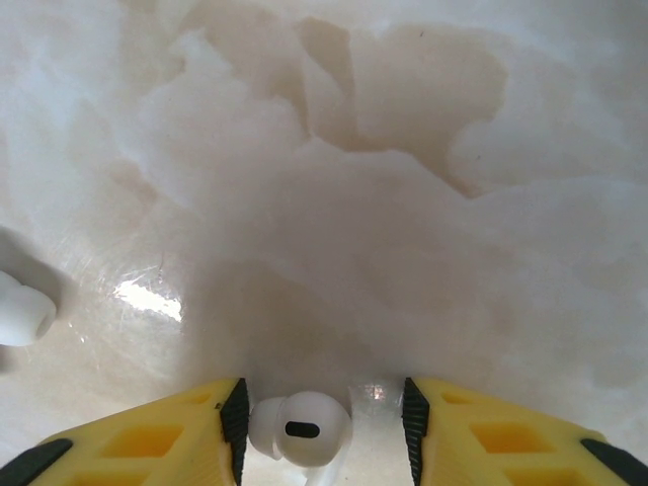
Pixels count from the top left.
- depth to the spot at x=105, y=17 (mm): 73
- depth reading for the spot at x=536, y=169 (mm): 78
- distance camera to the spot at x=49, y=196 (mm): 82
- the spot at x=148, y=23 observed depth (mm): 73
